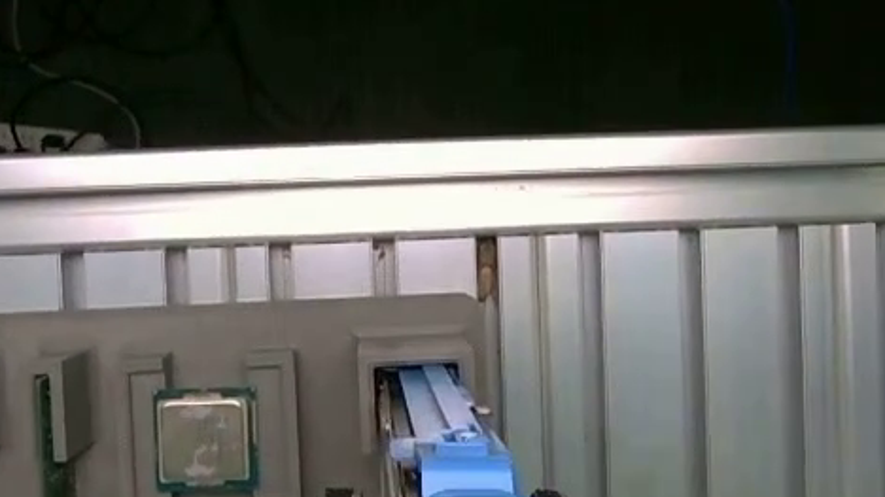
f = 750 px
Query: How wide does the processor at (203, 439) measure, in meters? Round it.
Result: 0.04 m
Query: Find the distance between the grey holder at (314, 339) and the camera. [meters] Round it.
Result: 0.28 m
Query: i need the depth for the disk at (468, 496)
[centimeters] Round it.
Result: 13 cm
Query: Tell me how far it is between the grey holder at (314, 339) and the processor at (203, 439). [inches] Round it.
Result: 2 in
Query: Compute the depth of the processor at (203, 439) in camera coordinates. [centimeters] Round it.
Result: 27 cm
